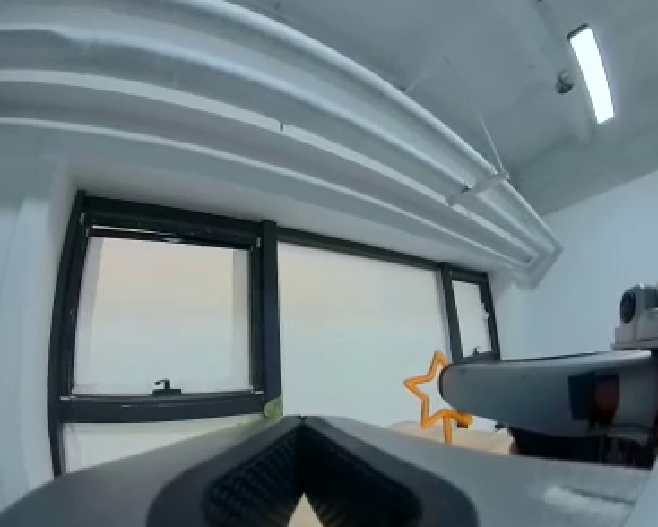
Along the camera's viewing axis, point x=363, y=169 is 137.4 cm out.
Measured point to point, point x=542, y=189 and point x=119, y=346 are 443.0 cm apart.
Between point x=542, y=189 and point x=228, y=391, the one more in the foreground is point x=228, y=391.
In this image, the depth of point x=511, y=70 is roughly 188.4 cm.
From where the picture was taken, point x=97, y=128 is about 75.2 cm away.
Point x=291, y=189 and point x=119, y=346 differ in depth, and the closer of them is point x=119, y=346.
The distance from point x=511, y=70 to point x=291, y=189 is 232.7 cm.
